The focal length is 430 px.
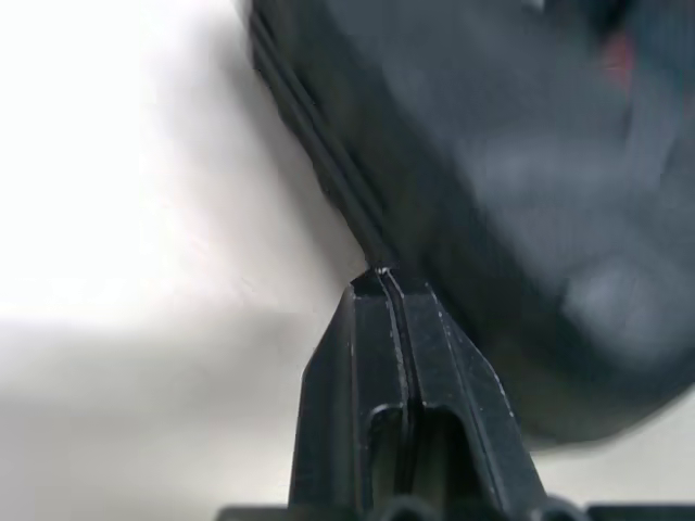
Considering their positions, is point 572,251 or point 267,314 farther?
point 267,314

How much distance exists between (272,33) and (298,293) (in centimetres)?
10.5

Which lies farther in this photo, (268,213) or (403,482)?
(268,213)

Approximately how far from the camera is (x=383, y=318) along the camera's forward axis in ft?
0.228

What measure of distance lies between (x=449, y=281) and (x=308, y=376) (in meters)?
0.049

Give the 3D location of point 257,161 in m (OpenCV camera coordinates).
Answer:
(-0.033, -0.037, 0.157)

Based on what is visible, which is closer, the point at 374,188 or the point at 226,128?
the point at 374,188

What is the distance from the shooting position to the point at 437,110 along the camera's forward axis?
11.7 cm

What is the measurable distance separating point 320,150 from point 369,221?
35 millimetres

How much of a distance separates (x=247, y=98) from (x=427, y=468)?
0.161 meters

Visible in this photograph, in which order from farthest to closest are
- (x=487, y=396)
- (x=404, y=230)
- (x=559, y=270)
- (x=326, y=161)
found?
(x=326, y=161), (x=404, y=230), (x=559, y=270), (x=487, y=396)

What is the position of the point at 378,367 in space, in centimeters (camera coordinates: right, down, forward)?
(0.4, 1.5, 6.2)

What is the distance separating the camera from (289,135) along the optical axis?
169 mm

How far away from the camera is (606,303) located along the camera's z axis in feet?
0.287

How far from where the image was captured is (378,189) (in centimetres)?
12.0

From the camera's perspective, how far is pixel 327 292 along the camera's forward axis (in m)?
0.130

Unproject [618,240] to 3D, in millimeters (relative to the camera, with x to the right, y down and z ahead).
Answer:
(65, -5, 101)

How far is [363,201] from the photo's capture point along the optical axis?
0.126 m

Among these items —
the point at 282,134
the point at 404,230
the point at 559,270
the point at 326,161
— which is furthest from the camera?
the point at 282,134

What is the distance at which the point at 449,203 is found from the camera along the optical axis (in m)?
0.100

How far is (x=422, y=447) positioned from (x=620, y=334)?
0.052 meters

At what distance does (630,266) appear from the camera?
0.317 feet

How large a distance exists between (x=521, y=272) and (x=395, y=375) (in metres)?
0.042
